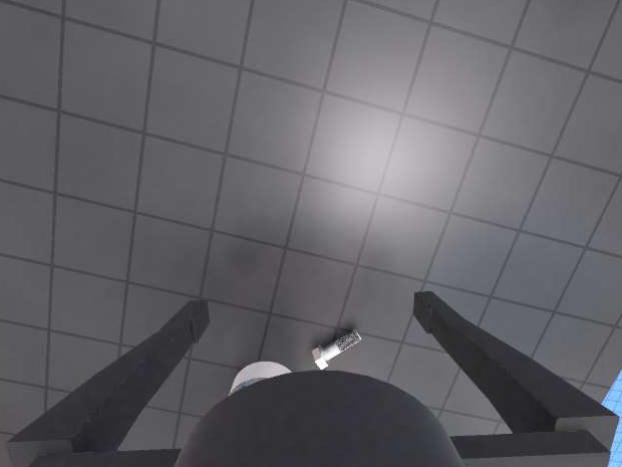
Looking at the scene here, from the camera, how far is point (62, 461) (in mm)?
61

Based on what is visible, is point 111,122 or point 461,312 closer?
point 111,122

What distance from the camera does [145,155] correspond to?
154mm

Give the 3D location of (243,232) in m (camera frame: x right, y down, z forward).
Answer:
(-0.042, -0.001, 0.166)

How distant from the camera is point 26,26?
13.9 cm

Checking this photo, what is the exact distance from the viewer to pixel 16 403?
0.628 feet

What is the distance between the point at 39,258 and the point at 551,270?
32.2cm

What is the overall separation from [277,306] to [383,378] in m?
0.092

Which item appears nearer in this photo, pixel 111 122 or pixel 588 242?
pixel 111 122

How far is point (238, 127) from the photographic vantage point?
0.152m

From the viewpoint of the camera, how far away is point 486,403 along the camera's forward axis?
198 mm

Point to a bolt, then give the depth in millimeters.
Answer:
[334, 348], 174 millimeters

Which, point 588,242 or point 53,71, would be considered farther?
point 588,242

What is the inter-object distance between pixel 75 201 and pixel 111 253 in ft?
0.117

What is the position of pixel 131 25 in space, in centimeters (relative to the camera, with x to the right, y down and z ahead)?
(-9.3, -10.7, 14.0)

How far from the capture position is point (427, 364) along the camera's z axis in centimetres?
18.9

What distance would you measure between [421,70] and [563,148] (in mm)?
95

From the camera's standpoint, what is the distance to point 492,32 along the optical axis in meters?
0.143
